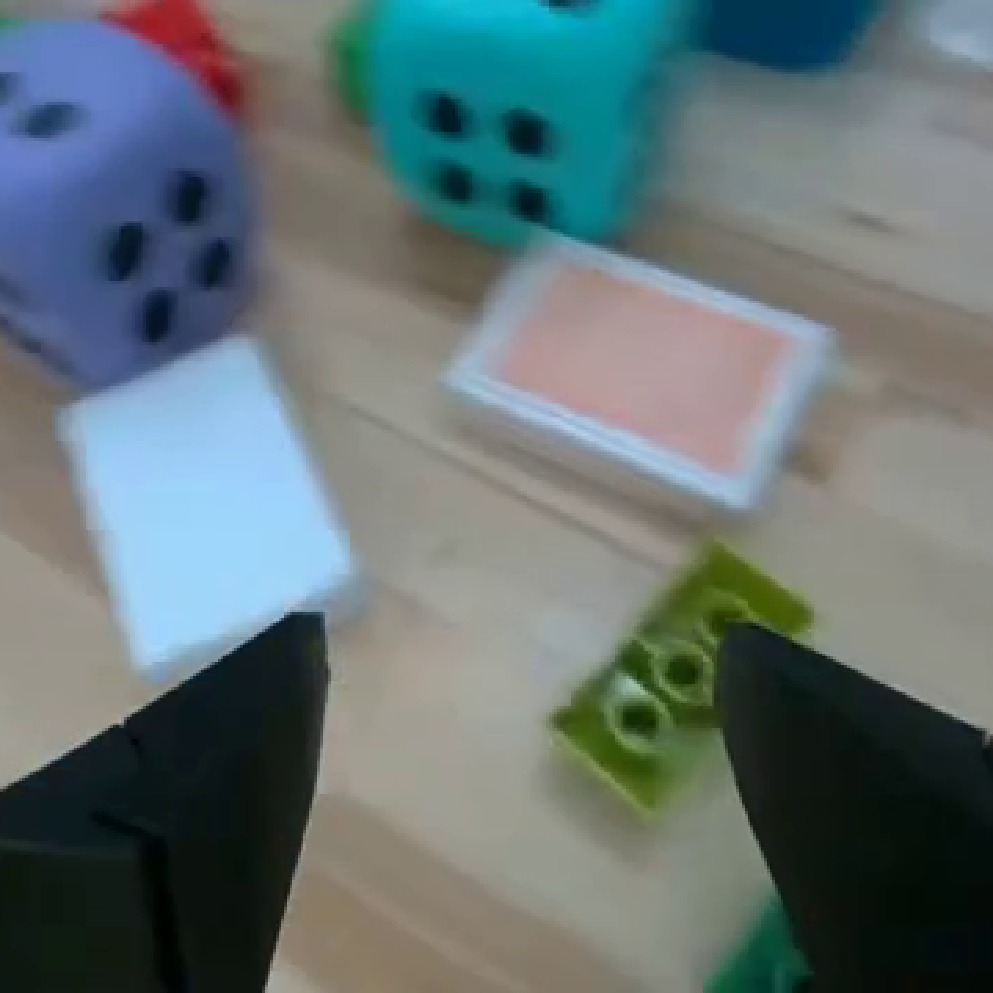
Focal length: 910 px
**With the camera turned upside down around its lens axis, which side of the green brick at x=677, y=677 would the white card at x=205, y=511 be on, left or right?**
right

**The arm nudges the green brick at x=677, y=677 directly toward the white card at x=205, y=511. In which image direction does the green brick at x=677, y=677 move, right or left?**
left

